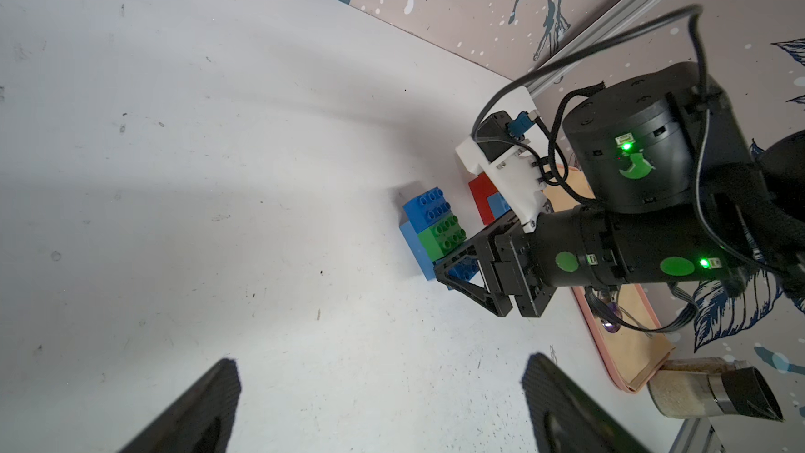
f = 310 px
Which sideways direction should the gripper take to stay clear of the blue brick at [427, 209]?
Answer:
left
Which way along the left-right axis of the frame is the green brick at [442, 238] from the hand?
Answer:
right
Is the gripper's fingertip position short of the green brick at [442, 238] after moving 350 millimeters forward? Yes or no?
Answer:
No.
